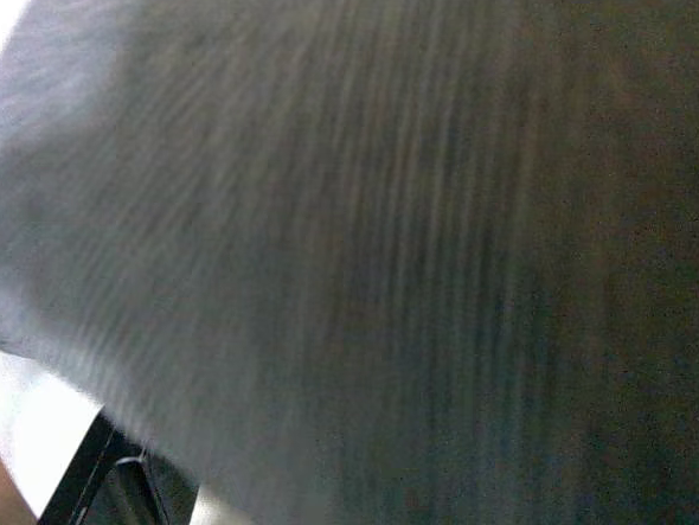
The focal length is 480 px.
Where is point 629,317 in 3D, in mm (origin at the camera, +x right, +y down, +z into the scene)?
(37, 7, 64)

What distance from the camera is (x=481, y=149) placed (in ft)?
0.244

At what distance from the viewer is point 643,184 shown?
67 millimetres

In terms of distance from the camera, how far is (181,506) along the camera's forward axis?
0.081 m

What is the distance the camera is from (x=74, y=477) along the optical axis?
0.068 meters

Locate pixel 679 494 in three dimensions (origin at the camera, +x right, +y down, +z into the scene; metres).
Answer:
(0.041, 0.029, 0.060)

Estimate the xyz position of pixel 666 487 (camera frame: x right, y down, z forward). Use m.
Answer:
(0.040, 0.029, 0.062)

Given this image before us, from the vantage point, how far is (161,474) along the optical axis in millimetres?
75

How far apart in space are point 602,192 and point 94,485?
84 millimetres

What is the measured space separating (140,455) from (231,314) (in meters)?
0.027

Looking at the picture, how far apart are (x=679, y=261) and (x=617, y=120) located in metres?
0.023

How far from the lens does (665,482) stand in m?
0.062

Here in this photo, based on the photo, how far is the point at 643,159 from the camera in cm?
6.9

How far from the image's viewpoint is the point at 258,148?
0.250 feet

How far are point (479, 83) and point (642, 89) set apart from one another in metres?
0.024

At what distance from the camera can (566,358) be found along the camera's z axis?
0.220 feet
